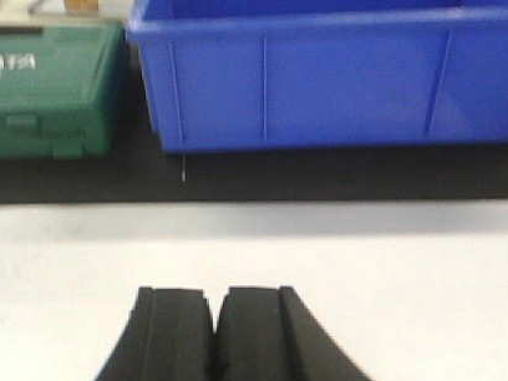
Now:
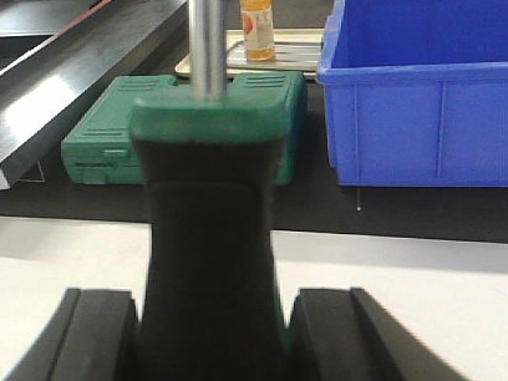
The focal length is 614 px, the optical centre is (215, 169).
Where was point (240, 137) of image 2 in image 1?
moved
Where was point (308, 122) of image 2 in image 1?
[130, 81]
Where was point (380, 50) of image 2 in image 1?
out of view
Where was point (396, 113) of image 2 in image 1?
[218, 72]
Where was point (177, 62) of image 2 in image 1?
out of view
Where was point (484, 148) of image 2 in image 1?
[310, 107]
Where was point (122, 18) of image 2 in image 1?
out of view
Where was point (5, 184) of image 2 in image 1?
out of view
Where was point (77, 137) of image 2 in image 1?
out of view
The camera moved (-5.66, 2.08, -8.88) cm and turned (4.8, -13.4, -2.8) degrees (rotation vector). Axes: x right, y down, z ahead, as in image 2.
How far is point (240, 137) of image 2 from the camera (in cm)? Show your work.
In image 1: it moved, so can't triangulate
Depth ≈ 8.5 cm
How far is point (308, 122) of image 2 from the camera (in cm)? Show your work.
In image 1: (130, 81)
Lens distortion: small
Corrected for the turn = (130, 81) rotated by (-4.8, 13.4, 2.8) degrees = (278, 133)
Shift in x = 278 − 308 = -30 px
Pixels from centre = 278 − 215 = 63 px
Depth = (focal length × move right − pixels from centre × move ahead) / shift = (614 × (-5.66) − 63 × (-8.88)) / (-30) = (-3475.24 − (-559.44)) / (-30) = -2915.8 / (-30) = 97.2 cm
